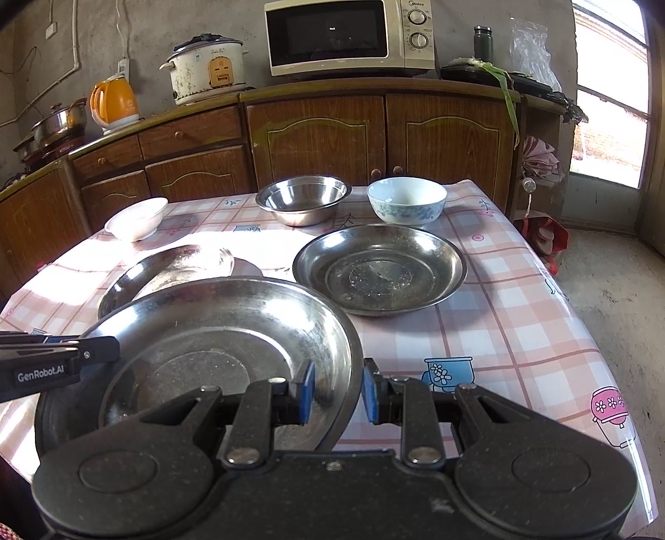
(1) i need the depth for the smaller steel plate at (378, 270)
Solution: 40.7 centimeters.
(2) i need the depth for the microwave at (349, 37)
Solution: 63.8 centimeters.
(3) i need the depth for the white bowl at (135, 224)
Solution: 50.9 centimeters.
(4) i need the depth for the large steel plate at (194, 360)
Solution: 18.7 centimeters.
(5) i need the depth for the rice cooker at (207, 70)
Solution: 76.5 centimeters.
